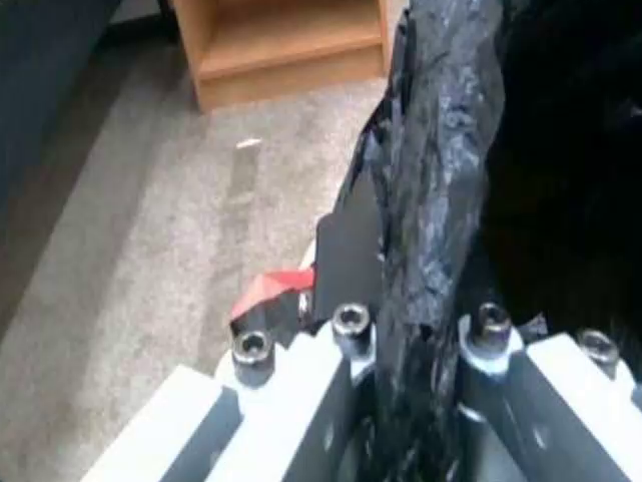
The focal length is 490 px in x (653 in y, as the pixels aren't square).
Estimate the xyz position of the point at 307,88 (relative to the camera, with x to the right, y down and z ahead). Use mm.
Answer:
(-27, -238, 1005)

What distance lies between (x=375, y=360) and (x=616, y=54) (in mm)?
141

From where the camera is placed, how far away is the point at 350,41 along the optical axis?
37.74 inches

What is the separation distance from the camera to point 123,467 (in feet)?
0.233

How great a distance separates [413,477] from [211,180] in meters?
0.816

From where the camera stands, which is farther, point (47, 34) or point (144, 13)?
point (144, 13)

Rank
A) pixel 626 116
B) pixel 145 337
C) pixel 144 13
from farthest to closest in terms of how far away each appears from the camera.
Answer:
pixel 144 13
pixel 145 337
pixel 626 116

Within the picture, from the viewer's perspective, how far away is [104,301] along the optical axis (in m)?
0.720

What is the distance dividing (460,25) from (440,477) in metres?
0.063

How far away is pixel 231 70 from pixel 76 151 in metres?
0.338

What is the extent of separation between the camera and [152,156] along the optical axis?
945 millimetres

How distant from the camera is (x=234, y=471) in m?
0.069

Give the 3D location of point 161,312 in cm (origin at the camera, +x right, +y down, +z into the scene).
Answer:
(-22.0, 7.3, 69.1)

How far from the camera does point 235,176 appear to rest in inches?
33.80

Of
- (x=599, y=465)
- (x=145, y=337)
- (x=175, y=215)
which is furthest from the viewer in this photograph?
(x=175, y=215)

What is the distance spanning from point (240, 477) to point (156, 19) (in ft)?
4.561

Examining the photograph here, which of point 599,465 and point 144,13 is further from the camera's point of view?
point 144,13

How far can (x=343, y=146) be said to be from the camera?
33.84 inches

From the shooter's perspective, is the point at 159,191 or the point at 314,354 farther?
the point at 159,191

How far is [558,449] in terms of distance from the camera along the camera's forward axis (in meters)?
0.077

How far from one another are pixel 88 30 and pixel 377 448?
84.3cm

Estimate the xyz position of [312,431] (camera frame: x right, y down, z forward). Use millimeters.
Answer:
(-1, 22, 77)

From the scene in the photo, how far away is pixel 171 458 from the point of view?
7.2 centimetres
